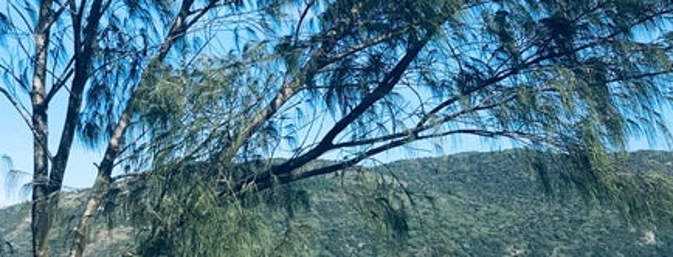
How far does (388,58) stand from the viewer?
724cm

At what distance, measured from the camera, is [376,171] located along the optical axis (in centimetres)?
757

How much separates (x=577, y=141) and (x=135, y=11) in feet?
10.6

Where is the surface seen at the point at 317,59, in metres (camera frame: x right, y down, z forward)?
(-0.12, -0.42, 7.15)

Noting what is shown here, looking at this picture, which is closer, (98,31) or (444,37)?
(444,37)

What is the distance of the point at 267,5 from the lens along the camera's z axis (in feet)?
25.8

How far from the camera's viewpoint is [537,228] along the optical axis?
86.6 ft

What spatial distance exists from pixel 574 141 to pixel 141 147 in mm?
2569

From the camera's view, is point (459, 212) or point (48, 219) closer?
point (48, 219)

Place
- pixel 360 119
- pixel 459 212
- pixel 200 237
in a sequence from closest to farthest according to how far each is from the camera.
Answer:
pixel 200 237
pixel 360 119
pixel 459 212

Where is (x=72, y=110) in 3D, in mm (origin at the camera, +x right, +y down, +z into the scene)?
(-1798, -122, 7993)

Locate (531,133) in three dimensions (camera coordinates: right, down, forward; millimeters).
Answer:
(1180, 33, 7107)

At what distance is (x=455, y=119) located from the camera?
7.16 meters

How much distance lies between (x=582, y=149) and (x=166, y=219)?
2475 mm

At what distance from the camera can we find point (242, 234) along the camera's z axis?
20.7ft

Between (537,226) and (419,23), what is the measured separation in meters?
20.4

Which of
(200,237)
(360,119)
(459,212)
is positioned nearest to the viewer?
(200,237)

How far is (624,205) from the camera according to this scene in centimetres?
710

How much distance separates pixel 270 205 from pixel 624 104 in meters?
2.35

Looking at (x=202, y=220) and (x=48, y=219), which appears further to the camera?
(x=48, y=219)

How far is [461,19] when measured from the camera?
22.1 feet

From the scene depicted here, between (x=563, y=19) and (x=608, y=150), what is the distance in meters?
0.81

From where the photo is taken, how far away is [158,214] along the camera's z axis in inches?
256
